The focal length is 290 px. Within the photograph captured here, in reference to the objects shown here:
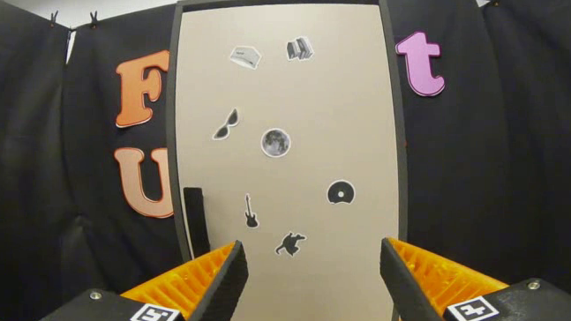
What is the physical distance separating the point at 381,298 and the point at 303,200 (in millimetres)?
277

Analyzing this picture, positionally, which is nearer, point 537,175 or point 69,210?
point 537,175

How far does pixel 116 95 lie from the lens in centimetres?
105.3

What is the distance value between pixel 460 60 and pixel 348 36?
93.4 cm

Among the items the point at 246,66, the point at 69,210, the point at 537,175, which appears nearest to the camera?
the point at 246,66

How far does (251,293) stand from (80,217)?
1039 mm

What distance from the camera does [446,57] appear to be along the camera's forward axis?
41.24 inches

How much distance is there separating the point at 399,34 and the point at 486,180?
0.83 m

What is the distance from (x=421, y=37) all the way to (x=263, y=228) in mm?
1119

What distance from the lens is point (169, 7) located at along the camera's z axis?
104.1cm

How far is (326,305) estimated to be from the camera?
0.48m

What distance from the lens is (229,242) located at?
470mm

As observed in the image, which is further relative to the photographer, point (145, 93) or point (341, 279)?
point (145, 93)

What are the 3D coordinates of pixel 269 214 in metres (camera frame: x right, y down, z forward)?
(-0.027, 0.102, 0.465)

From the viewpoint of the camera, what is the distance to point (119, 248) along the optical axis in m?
1.07

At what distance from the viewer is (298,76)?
1.469ft

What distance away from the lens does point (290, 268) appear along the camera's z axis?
0.47m

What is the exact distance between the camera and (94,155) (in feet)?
3.50

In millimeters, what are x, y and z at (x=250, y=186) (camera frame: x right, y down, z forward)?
(-57, 49, 463)

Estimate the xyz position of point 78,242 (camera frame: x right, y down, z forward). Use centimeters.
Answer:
(-93.7, 45.9, 100.9)

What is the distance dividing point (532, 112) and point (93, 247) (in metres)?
2.00

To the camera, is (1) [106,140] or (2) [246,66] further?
(1) [106,140]

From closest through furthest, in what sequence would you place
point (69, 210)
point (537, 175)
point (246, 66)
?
point (246, 66) < point (537, 175) < point (69, 210)
